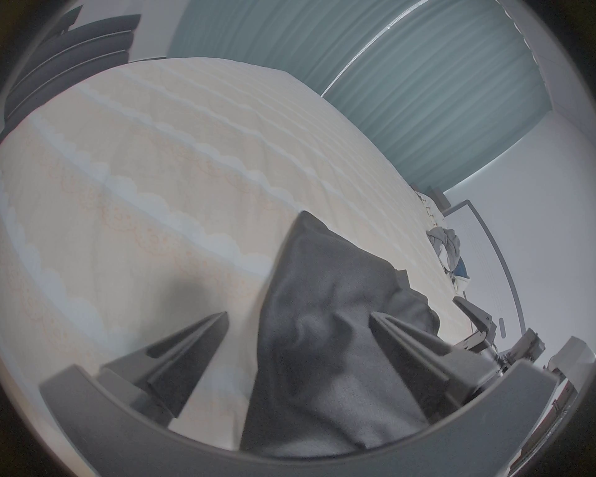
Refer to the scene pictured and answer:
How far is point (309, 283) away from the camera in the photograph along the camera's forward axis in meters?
0.115

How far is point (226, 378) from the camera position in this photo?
0.216ft

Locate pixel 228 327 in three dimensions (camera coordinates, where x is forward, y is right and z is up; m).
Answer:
(0.081, -0.040, -0.051)

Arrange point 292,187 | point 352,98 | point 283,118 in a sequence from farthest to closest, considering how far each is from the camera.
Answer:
point 352,98 > point 283,118 > point 292,187

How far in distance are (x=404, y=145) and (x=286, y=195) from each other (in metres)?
1.730

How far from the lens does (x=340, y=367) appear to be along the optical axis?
89 mm

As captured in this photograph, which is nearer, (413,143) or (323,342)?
(323,342)

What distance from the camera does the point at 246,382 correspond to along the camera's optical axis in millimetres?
70

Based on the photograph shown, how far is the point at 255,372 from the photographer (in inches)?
2.99

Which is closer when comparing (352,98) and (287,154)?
(287,154)

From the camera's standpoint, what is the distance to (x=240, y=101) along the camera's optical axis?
213 millimetres

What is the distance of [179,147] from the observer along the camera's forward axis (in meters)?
0.112

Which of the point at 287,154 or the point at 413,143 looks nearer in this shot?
the point at 287,154

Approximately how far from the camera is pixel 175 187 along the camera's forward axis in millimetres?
98

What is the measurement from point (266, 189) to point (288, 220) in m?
0.037

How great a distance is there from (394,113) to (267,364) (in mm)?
1736

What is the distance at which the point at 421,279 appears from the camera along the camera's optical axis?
1.052ft

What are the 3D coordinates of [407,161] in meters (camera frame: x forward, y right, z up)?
(1.368, 1.132, 0.794)

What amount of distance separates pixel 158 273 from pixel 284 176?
0.153 m

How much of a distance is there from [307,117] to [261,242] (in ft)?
1.302

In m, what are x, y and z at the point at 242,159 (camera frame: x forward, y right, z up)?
(0.151, -0.056, 0.081)

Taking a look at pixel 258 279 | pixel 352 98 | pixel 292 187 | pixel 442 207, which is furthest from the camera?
pixel 442 207

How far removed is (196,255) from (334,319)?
10.4 centimetres
